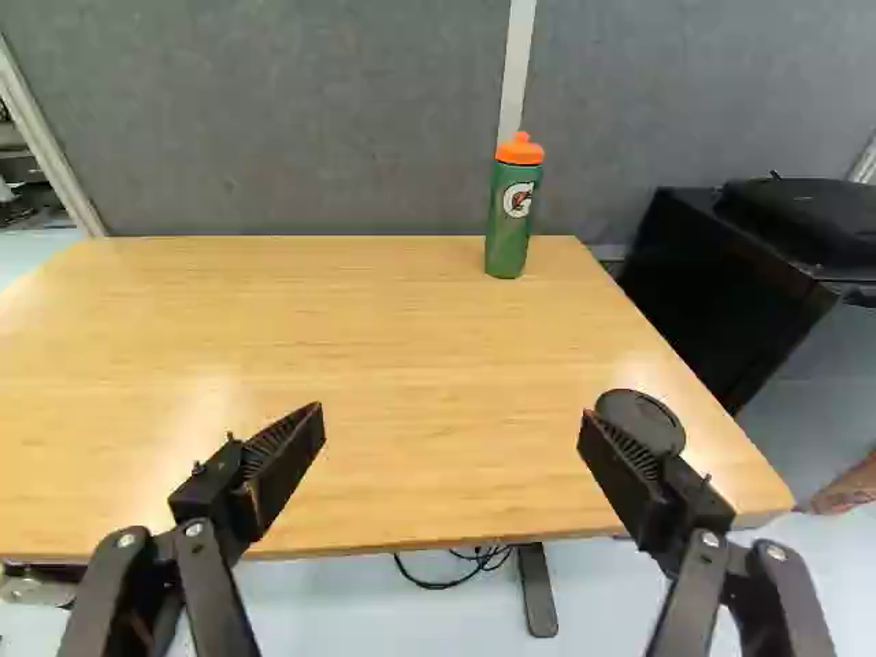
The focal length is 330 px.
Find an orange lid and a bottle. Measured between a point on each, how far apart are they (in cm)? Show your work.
Orange lid: at (518, 151), depth ~ 45.7 cm
Bottle: at (515, 181), depth ~ 47.5 cm
Difference in the image plane ~ 3.4 cm
Depth difference = 47.5 - 45.7 = 1.8 cm
Distance = sqrt(difference in the image plane**2 + depth difference**2) = sqrt(3.4**2 + 1.8**2) = 3.8 cm
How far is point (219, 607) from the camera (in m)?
0.082
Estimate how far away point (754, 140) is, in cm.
66.1
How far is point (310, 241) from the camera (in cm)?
67.1
